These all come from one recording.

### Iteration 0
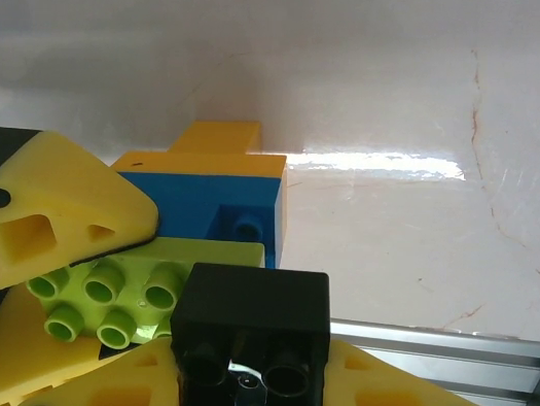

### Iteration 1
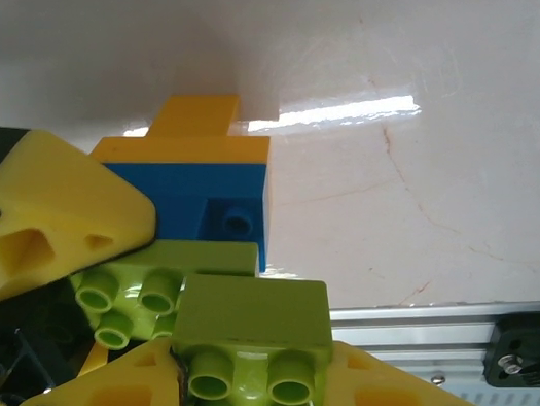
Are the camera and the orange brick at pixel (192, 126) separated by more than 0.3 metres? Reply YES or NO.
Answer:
NO
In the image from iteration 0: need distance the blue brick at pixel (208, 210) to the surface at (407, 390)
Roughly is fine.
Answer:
0.07 metres
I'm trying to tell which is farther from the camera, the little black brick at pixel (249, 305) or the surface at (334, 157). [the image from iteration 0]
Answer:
the surface at (334, 157)
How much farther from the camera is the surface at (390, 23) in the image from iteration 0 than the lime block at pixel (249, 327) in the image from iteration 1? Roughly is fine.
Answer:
0.08 metres
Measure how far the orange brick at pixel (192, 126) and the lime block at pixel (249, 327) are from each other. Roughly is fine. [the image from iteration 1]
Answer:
0.09 metres
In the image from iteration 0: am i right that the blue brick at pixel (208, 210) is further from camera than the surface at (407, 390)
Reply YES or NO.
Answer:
YES
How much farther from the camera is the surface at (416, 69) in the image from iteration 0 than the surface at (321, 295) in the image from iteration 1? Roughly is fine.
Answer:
0.08 metres
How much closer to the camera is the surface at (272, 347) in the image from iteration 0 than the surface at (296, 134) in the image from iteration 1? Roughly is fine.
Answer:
0.11 metres
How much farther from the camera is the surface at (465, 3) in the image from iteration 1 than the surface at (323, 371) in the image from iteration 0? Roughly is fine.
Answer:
0.08 metres
